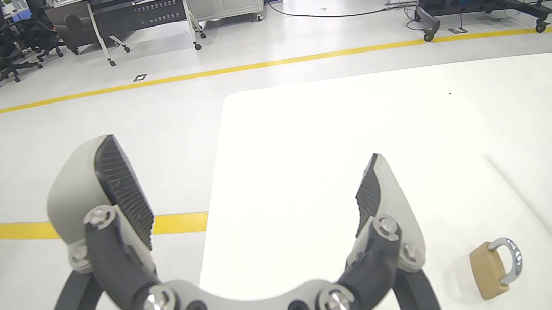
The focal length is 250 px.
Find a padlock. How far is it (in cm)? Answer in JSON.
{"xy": [491, 277], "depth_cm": 20.1}
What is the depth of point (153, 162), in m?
1.333
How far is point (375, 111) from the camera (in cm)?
40.3
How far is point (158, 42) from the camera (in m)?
2.680
